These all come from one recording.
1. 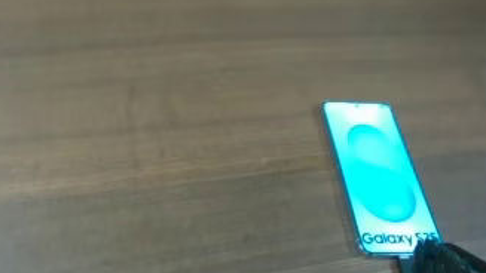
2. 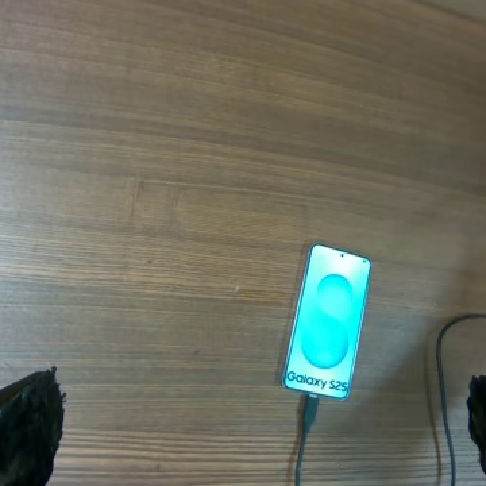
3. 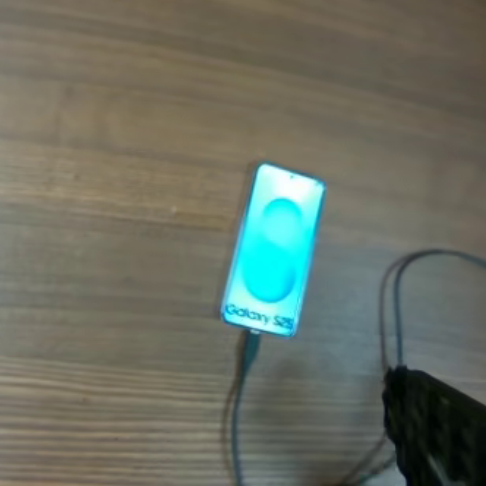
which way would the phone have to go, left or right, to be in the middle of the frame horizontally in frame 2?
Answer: left
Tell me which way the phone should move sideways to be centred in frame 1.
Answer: left
